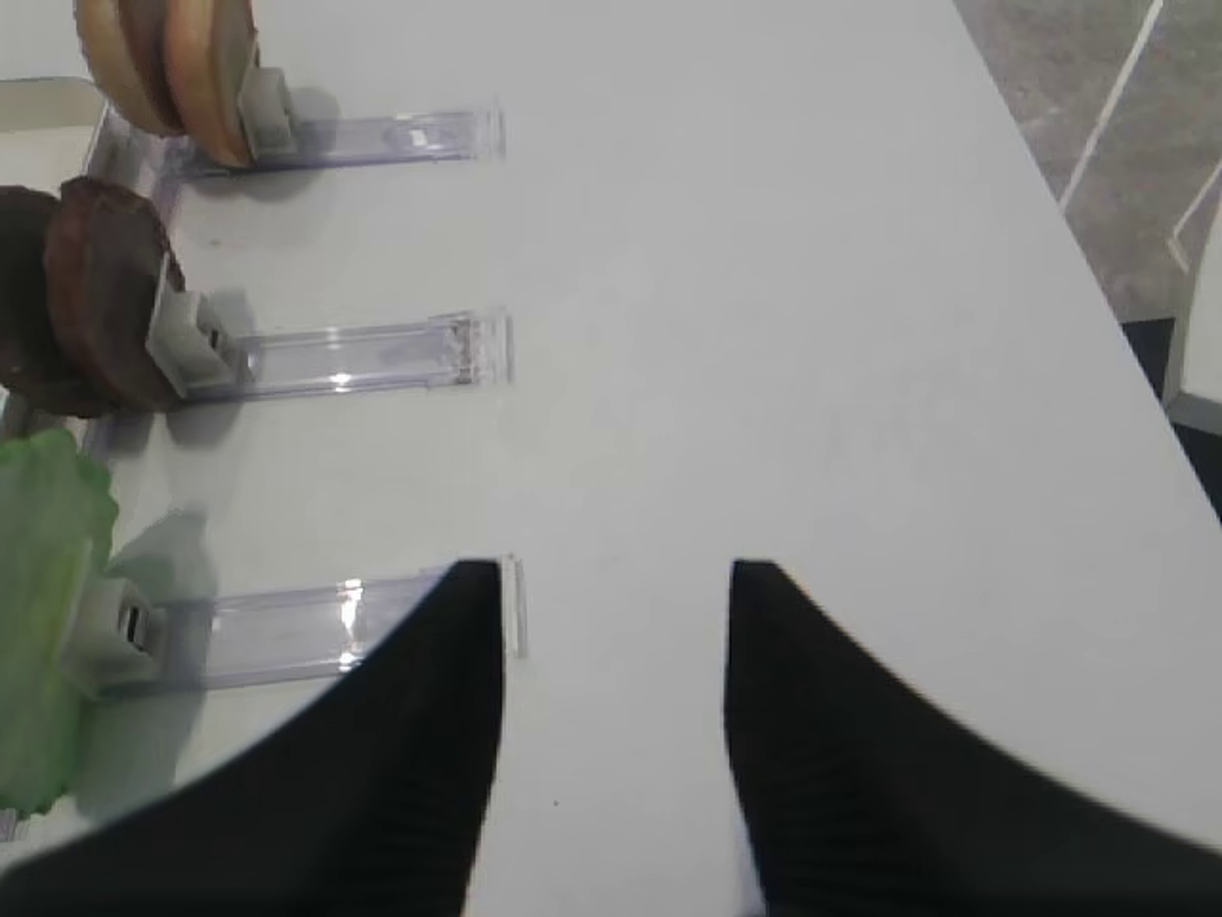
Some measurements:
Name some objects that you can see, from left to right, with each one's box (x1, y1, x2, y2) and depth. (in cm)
green toy lettuce: [0, 430, 118, 818], 29.7 cm
dark brown toy patty: [44, 178, 183, 411], 33.8 cm
light brown toy bun: [74, 0, 185, 136], 39.1 cm
clear plastic rail: [103, 556, 525, 699], 33.7 cm
clear plastic rail: [164, 103, 504, 180], 49.1 cm
light brown toy bun: [166, 0, 256, 166], 39.9 cm
clear plastic rail: [187, 313, 512, 403], 41.1 cm

